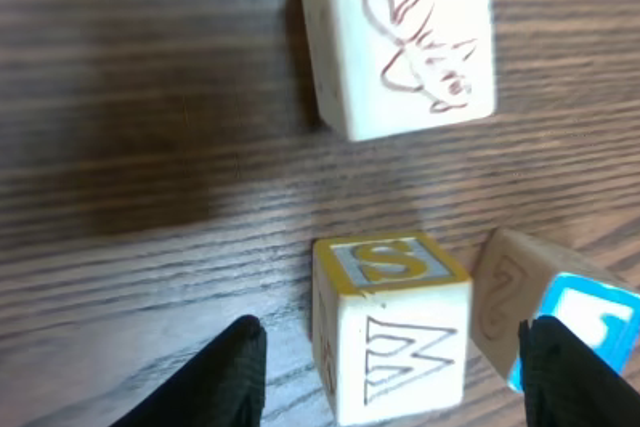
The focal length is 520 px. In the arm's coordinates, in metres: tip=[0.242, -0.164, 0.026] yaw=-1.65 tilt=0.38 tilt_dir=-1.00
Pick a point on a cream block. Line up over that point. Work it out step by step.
Cream block: at (388, 328)
Where the gripper would land: (375, 327)
Error right in the image ~ 0.003 m
Error up in the image ~ -0.001 m
Image right, in the arm's axes = (cos(yaw), sin(yaw)) = (cos(-1.65), sin(-1.65)) = (-0.079, -0.997)
Image up, in the arm's axes = (-sin(yaw), cos(yaw)) = (0.997, -0.079)
Move = error right * image right + error up * image up = 0.003 * (-0.079, -0.997) + (-0.001) * (0.997, -0.079) = (-0.001, -0.003) m
Goal = tip + move = (0.242, -0.164) + (-0.001, -0.003) = (0.241, -0.167) m
Length of the move = sqrt((-0.001)**2 + (-0.003)**2) = 0.003 m
Lined up already (within 0.02 m)? 0.003 < 0.02, so yes
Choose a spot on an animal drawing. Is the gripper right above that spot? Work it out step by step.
Animal drawing: at (401, 44)
Where the gripper would land: (375, 327)
Error right in the image ~ 0.006 m
Error up in the image ~ 0.054 m
Image right, in the arm's axes = (cos(yaw), sin(yaw)) = (cos(-1.65), sin(-1.65)) = (-0.079, -0.997)
Image up, in the arm's axes = (-sin(yaw), cos(yaw)) = (0.997, -0.079)
Move = error right * image right + error up * image up = 0.006 * (-0.079, -0.997) + 0.054 * (0.997, -0.079) = (0.053, -0.010) m
Goal = tip + move = (0.242, -0.164) + (0.053, -0.010) = (0.295, -0.174) m
Length of the move = sqrt(0.053**2 + (-0.010)**2) = 0.054 m
Lined up (within 0.02 m)? 0.054 >= 0.02, so no
